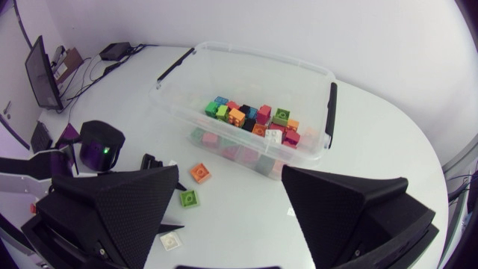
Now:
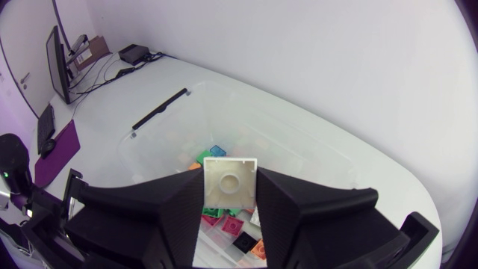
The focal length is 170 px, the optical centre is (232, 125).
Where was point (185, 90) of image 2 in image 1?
[192, 50]
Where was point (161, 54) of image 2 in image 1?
[143, 45]
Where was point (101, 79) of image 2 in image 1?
[88, 81]
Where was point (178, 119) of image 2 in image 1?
[189, 73]
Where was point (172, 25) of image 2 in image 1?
[152, 15]
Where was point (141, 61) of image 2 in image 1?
[125, 55]
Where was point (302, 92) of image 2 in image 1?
[277, 49]
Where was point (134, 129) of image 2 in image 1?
[159, 81]
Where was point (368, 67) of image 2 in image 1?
[326, 19]
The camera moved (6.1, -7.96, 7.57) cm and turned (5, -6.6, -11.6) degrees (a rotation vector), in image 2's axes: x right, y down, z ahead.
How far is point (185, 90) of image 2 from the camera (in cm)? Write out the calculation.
Same point in image 1: (192, 50)
Lens distortion: too large to triangulate
Depth by eye ≈ 25.8 cm
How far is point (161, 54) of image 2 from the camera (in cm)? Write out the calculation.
Same point in image 1: (143, 45)
Lens distortion: too large to triangulate
Depth by eye ≈ 75.7 cm
